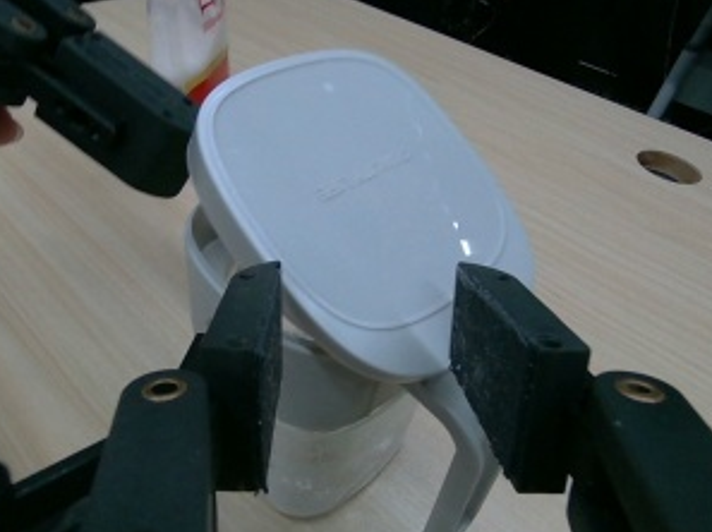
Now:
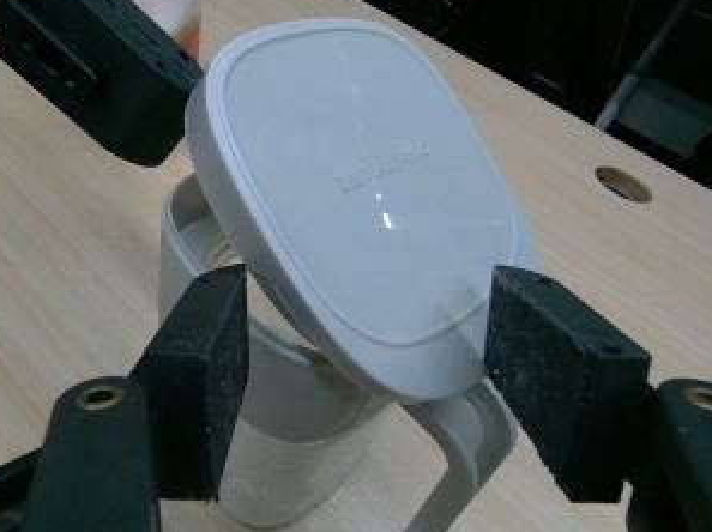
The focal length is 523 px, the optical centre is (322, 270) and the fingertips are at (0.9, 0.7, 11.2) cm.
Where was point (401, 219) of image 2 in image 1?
[380, 221]
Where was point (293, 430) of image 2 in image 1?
[312, 419]
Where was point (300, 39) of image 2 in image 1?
[284, 74]
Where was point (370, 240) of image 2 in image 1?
[350, 241]
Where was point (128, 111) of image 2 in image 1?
[143, 153]
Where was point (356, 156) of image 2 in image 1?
[336, 169]
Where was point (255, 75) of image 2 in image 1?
[242, 110]
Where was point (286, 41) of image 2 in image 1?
[271, 78]
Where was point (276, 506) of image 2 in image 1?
[313, 496]
